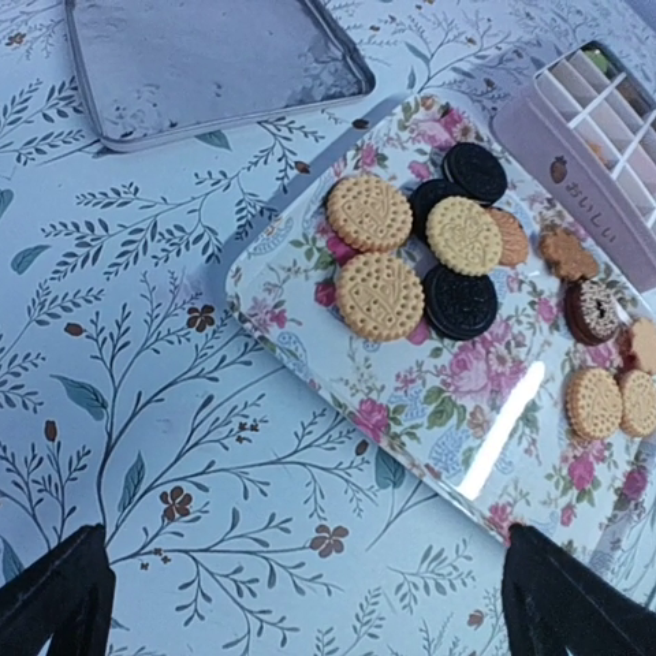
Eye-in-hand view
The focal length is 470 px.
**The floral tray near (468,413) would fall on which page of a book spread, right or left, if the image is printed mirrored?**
Left

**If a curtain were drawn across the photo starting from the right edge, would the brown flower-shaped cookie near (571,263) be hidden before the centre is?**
Yes

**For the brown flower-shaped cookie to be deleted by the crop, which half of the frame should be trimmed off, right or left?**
Right

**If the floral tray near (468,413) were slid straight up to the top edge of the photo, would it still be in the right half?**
Yes

